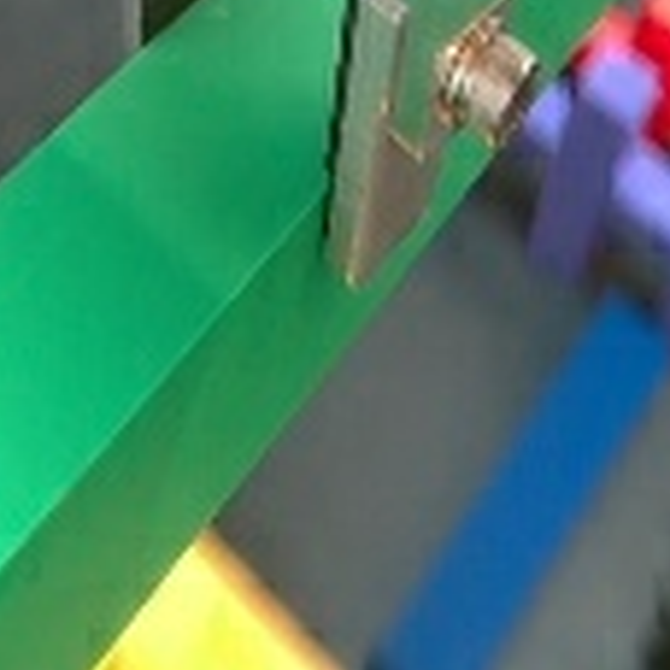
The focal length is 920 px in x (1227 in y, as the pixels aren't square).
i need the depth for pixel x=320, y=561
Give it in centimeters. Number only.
44.0
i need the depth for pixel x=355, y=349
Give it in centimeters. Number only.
49.6
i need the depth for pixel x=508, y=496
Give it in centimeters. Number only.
42.6
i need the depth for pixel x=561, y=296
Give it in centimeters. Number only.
52.8
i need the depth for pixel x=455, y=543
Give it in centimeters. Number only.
41.1
